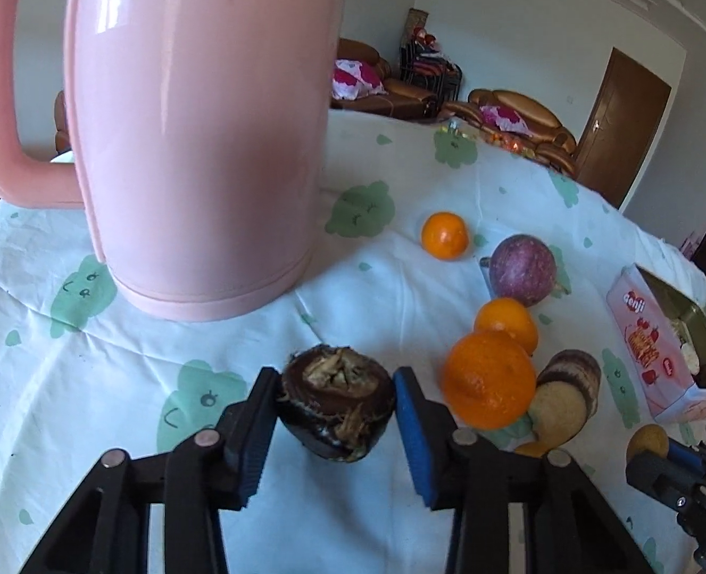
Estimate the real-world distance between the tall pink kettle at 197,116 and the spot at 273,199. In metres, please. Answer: Around 0.054 m.
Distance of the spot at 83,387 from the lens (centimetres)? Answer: Around 10.8 cm.
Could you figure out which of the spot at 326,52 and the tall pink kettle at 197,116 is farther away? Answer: The spot at 326,52.
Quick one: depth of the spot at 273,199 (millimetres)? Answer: Around 143 mm.
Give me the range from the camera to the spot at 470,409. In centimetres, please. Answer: Around 12.8 cm.
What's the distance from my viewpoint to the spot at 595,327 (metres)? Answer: Around 0.217 m.
